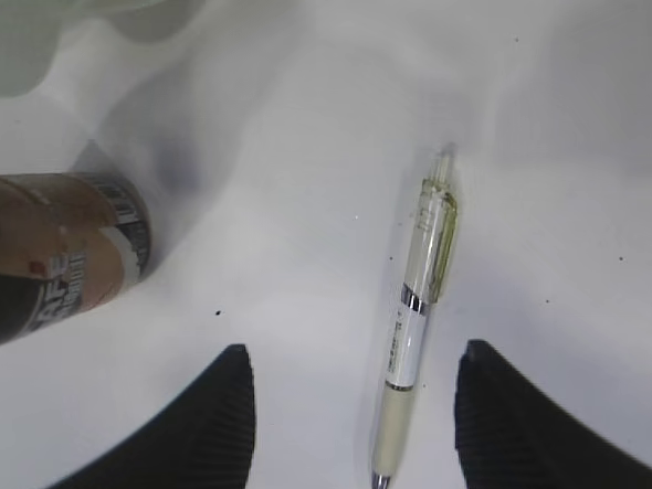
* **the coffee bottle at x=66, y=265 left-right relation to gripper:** left
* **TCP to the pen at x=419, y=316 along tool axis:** 8.4 cm
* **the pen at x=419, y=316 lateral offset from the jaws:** 2.9 cm to the right
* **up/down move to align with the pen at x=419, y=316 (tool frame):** 4.3 cm down
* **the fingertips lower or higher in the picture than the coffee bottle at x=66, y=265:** lower
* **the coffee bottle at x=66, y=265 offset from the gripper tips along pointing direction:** 6.9 cm
